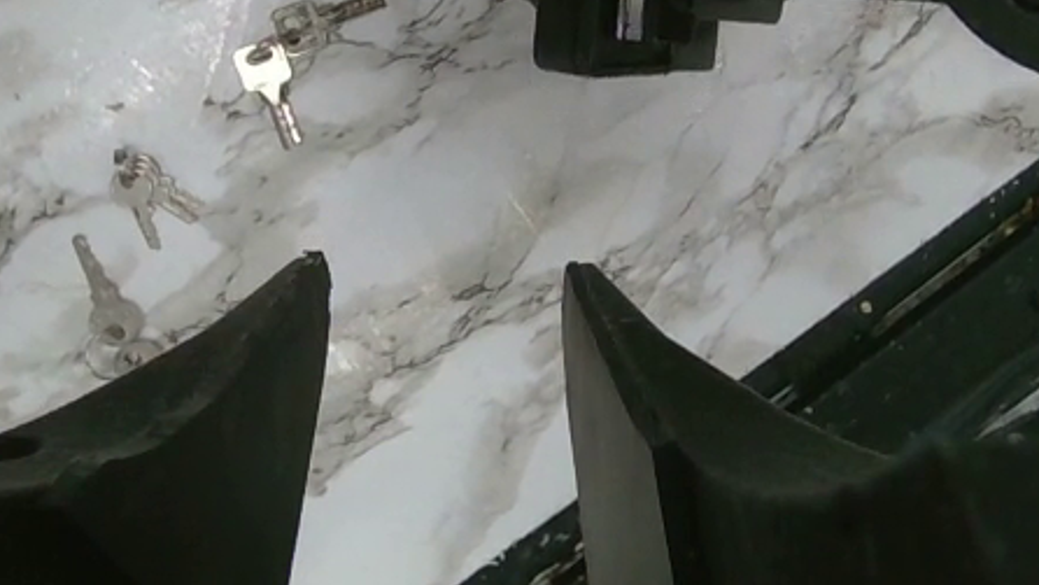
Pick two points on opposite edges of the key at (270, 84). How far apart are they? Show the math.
Real span ≈ 3.9 cm
Edges: (255, 45), (295, 145)
Span in pixels = √((295 - 255)² + (145 - 45)²) = 108 px
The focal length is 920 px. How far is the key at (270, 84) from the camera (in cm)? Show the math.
Distance = focal length · real span / span in pixels = 920 · 3.9 / 108 = 33.2 cm
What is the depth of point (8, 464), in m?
0.07
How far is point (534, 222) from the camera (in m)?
0.36
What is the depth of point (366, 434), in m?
0.37
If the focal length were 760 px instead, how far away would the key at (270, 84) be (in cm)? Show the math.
Distance = focal length · real span / span in pixels = 760 · 3.9 / 108 = 27.4 cm
